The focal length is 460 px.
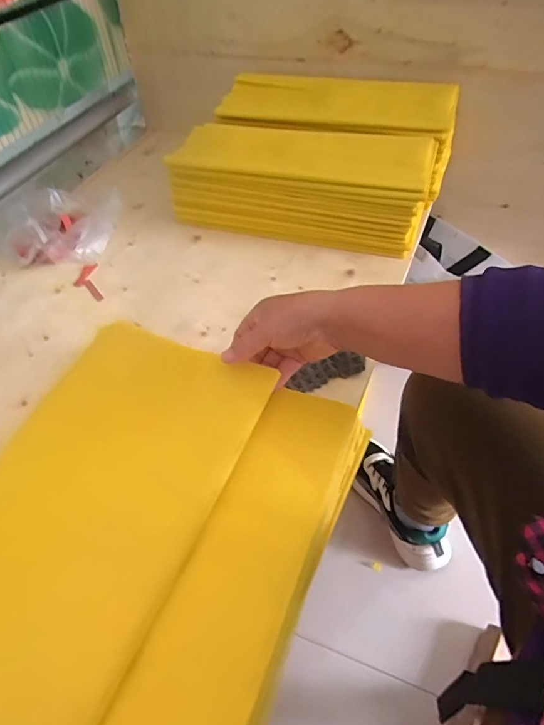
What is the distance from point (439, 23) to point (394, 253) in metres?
0.389

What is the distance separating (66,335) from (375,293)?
0.428 meters

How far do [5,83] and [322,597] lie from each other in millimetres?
966

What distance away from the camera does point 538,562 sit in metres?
0.350

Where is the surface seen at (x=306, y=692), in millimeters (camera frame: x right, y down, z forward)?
(51, 493, 675)

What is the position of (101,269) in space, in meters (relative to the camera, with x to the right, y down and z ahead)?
(-0.262, -0.142, 0.699)

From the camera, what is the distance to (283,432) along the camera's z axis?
1.337 feet

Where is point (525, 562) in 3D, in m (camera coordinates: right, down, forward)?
(0.197, 0.155, 0.352)

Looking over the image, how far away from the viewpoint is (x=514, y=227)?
2.837ft

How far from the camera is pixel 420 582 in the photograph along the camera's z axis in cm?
76.9

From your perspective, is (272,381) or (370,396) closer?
(272,381)

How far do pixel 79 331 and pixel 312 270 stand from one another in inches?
13.19

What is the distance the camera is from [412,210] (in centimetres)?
60.4

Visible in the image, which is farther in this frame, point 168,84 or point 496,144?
point 168,84

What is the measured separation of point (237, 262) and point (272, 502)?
418 millimetres

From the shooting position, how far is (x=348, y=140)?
0.672m

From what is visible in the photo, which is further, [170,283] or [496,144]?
[496,144]

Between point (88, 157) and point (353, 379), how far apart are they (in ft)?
2.749

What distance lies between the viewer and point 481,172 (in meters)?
0.831

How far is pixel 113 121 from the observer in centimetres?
104.0

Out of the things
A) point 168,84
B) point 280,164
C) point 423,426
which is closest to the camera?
point 423,426

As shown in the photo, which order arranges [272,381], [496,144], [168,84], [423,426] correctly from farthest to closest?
[168,84]
[496,144]
[423,426]
[272,381]

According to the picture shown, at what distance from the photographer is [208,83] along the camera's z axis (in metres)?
0.930
